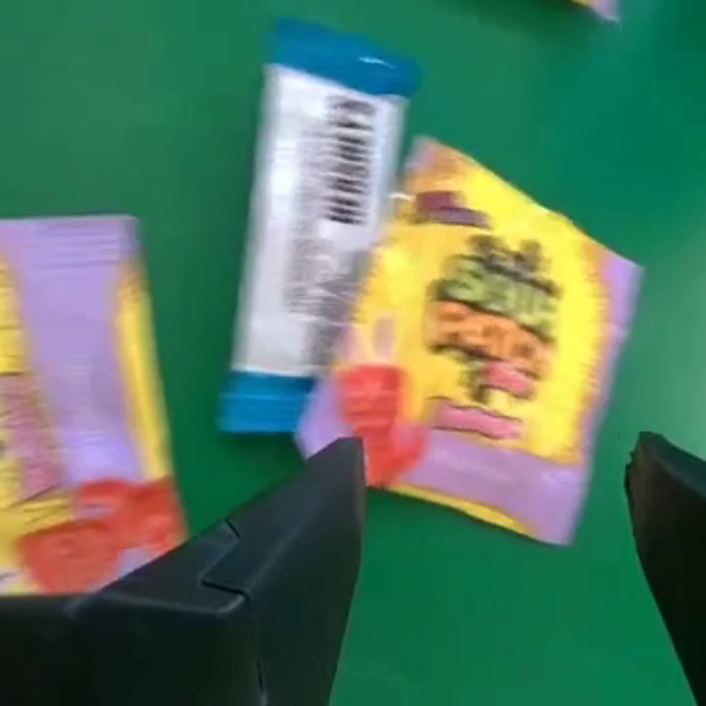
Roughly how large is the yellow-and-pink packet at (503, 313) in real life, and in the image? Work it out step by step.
True size ≈ 8.0 cm
Opposite edges: (430, 500), (545, 208)
Apparent size = √((545 - 430)² + (500 - 208)²) = 314 px
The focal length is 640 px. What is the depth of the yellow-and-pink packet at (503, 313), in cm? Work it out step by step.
Depth = focal length × true size / apparent size = 640 × 8.0 / 314 = 16.3 cm
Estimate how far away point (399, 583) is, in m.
0.147
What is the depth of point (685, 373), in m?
0.188
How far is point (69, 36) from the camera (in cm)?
13.2
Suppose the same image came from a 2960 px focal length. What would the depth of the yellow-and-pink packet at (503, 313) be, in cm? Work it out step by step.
Depth = focal length × true size / apparent size = 2960 × 8.0 / 314 = 75.4 cm
